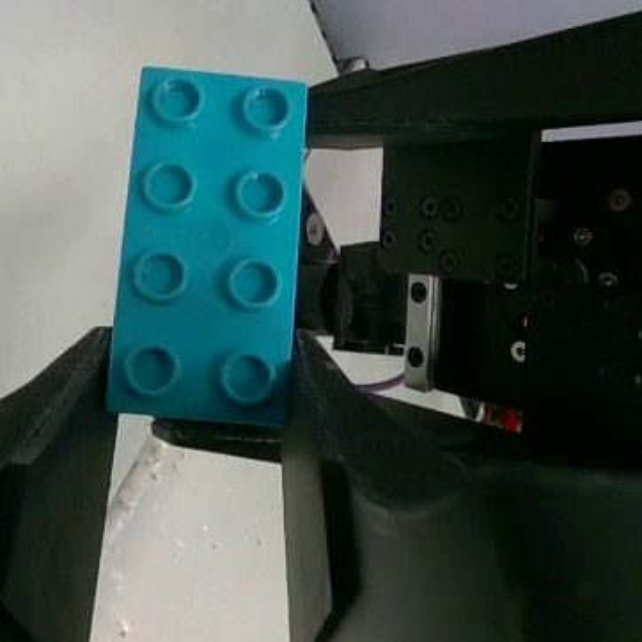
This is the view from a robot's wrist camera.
Prompt: How much jaw opening does the teal brick at (206, 247) require?
Response: 3.3 centimeters.

Prompt: depth of the teal brick at (206, 247)
Response: 12.9 centimeters.

Prompt: Please tell me how long the teal brick at (206, 247) is.
Response: 6.5 centimeters.

